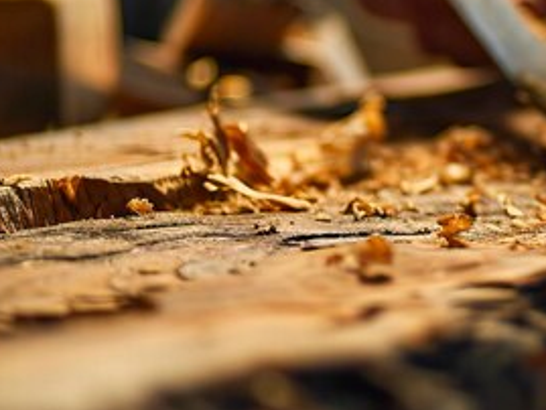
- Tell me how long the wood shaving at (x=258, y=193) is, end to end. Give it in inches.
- I make the wood shaving at (x=258, y=193) about 1.1 in.
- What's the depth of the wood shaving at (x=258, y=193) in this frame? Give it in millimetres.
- Looks like 554 mm.
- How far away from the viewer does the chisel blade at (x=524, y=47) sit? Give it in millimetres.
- 645 mm.
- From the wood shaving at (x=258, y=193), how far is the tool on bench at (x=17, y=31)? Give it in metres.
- Best guess: 0.240 m.
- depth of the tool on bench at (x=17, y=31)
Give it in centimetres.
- The tool on bench at (x=17, y=31) sits about 75.8 cm away.
